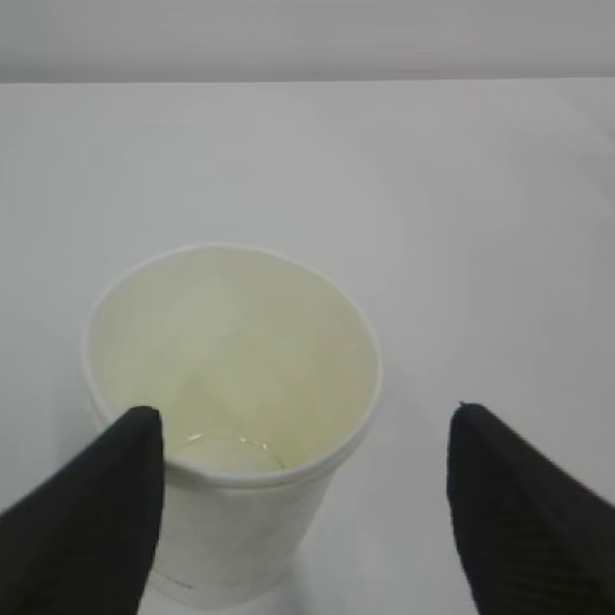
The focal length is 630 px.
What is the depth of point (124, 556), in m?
0.095
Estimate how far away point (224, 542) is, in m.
0.141
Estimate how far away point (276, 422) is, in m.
0.204
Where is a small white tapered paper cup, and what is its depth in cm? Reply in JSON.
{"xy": [231, 417], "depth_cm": 21.1}
